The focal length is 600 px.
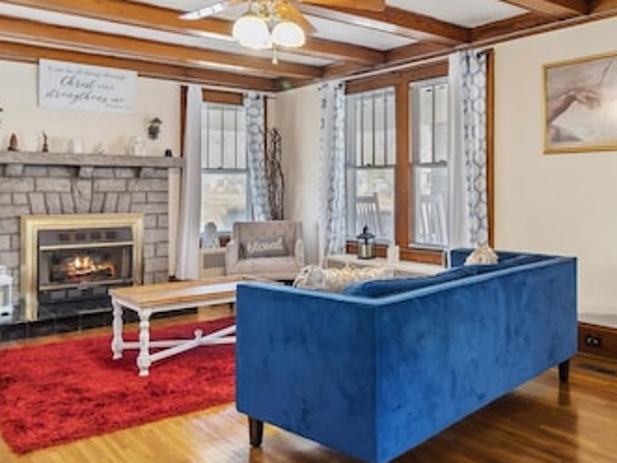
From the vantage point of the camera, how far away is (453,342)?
2.74m

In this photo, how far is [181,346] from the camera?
4.53 meters

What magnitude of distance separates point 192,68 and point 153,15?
2148 mm

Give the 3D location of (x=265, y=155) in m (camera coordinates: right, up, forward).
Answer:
(-0.51, 0.94, 7.42)

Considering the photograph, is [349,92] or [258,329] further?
[349,92]

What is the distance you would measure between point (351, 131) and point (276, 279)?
1.83 m

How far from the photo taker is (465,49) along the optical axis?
5.15m

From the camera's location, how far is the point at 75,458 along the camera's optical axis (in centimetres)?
298

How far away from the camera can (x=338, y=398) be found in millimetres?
2543

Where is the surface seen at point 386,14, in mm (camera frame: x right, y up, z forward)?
(606, 1668, 4502)

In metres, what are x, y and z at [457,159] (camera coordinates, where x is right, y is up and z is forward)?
(1.33, 0.64, 5.25)

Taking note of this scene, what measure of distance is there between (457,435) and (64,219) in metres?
4.50

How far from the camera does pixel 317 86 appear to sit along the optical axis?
22.6 feet

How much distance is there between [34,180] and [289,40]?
377cm

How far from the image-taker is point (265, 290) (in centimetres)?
287

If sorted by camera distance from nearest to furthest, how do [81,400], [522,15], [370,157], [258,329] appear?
[258,329] < [81,400] < [522,15] < [370,157]

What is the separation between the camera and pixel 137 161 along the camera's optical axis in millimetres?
6376

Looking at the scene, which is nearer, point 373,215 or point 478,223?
point 478,223

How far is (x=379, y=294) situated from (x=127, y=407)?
1.78 meters

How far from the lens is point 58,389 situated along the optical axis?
3897 mm

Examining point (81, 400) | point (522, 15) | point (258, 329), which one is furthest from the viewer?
point (522, 15)

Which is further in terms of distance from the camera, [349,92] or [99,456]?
[349,92]

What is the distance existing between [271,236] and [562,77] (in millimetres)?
3485
